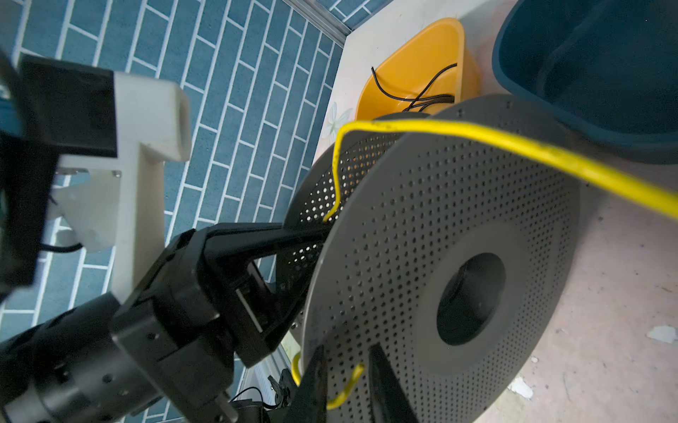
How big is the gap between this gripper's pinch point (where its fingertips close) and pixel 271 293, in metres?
0.067

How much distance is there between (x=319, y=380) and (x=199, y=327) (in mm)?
53

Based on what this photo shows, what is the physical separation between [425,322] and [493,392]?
0.105m

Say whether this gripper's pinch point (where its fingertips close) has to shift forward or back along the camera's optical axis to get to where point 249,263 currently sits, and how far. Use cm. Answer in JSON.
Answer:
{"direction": "forward", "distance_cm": 2.8}

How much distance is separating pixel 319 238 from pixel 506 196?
0.104 m

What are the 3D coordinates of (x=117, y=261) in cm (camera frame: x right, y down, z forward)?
(-9.2, 1.5, 9.6)

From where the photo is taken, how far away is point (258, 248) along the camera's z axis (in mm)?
123

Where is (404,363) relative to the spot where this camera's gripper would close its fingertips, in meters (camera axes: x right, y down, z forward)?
(0.031, 0.016, 0.026)

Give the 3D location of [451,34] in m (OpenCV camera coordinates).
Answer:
(0.114, -0.189, 0.256)

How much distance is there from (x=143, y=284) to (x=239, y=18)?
0.624 m

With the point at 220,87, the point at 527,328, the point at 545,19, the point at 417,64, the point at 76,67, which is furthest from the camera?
the point at 220,87

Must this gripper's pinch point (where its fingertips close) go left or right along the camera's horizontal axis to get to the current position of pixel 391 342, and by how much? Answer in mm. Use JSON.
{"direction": "right", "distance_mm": 23}

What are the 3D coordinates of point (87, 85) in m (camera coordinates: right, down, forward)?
(-0.094, -0.046, 0.087)

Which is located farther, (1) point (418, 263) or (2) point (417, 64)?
(2) point (417, 64)

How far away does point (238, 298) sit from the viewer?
117mm

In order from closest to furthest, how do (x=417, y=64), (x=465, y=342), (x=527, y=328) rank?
(x=465, y=342), (x=527, y=328), (x=417, y=64)

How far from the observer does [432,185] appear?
10.0cm

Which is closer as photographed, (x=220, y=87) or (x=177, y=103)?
(x=177, y=103)

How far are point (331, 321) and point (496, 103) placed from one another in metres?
0.112

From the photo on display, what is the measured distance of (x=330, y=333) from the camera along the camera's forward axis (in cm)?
9.5

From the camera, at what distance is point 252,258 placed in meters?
0.122

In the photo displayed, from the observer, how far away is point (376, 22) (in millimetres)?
497

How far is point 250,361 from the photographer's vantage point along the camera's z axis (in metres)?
0.127

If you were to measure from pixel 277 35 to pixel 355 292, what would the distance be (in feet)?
2.179

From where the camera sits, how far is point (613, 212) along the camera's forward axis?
17.3 centimetres

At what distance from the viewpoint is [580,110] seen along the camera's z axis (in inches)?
7.72
